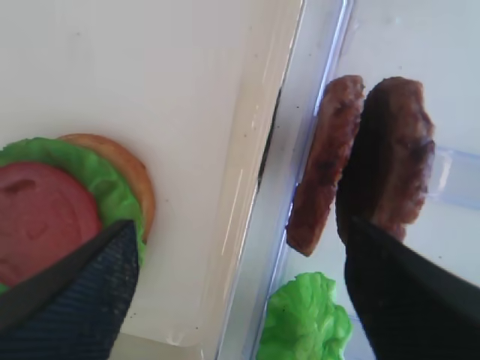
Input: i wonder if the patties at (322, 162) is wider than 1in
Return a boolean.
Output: False
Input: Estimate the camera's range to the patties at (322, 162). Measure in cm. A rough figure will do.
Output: 14cm
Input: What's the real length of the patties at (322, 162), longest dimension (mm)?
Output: 82mm
